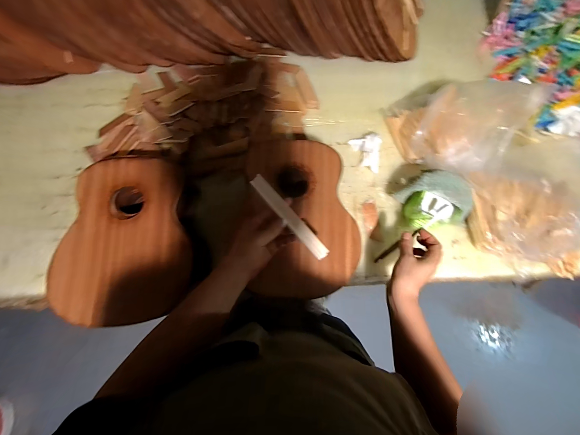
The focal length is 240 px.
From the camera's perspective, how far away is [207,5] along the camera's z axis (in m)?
0.541

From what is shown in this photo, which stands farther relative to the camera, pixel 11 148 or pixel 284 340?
pixel 11 148

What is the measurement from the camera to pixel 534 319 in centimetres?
127.3

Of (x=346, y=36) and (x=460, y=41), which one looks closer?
(x=346, y=36)

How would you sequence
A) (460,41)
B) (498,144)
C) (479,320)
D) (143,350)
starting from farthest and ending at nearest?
(479,320) → (460,41) → (498,144) → (143,350)

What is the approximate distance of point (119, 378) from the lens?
29.8cm

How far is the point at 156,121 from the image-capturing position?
0.588 meters

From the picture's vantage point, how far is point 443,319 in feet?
4.491

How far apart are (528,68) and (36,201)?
51.45 inches

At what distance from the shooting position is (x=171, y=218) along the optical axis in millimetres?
465

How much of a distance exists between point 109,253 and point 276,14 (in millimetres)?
621

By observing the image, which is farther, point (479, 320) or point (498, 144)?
point (479, 320)

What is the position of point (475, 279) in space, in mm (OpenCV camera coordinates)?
(424, 141, 557)

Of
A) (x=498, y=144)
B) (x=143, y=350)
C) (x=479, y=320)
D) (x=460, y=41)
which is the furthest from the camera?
(x=479, y=320)

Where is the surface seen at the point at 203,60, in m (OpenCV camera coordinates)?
(-0.212, -0.384, 0.599)

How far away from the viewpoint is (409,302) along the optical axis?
0.403 m

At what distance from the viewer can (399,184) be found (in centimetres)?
60.0

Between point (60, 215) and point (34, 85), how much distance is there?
0.316m

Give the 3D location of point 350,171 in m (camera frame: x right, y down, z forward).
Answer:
(0.149, -0.112, 0.599)

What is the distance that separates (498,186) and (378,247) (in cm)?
33.4

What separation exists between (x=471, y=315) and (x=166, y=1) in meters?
1.755

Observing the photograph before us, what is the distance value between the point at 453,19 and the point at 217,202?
0.935 m

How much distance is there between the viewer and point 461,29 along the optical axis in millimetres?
758
